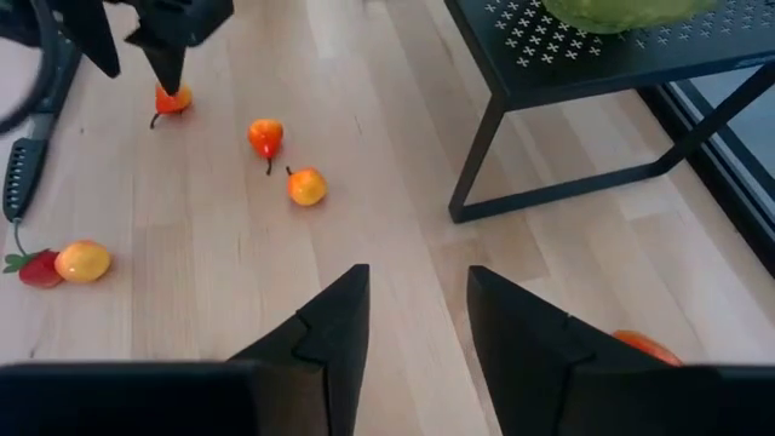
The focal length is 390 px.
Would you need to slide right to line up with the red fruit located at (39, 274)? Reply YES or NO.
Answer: NO
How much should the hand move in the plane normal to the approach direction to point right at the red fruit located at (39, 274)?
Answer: It's 26.5 cm left and 8.5 cm down.
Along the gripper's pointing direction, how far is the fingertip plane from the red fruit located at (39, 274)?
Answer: Still 15.7 cm.
